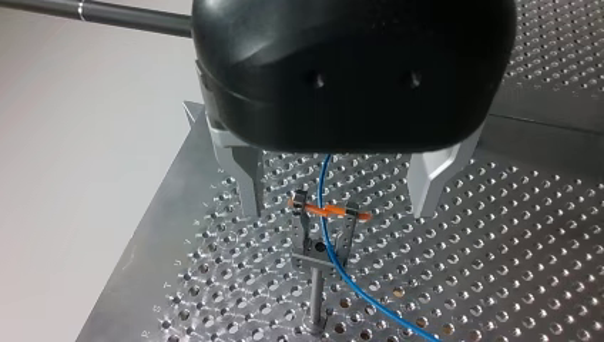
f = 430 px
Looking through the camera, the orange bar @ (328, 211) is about 20.2 cm away.
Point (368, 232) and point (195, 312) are 15.7 cm apart.
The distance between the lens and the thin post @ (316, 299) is 28.9 cm.
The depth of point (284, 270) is 36.0 cm.
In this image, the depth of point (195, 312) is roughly 34.0 cm.
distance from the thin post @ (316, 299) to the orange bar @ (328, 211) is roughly 10.8 cm
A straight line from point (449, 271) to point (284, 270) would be 13.7 cm long.
